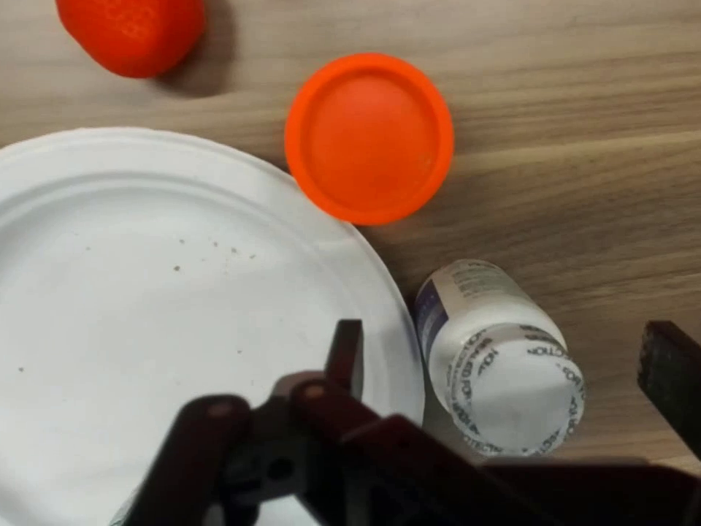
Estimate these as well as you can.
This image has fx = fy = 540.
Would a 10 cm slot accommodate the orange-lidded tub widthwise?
Yes
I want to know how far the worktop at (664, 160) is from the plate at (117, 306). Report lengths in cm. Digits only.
23.7
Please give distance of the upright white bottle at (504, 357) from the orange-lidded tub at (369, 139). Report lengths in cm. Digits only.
7.6
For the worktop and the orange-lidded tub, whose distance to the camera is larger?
worktop
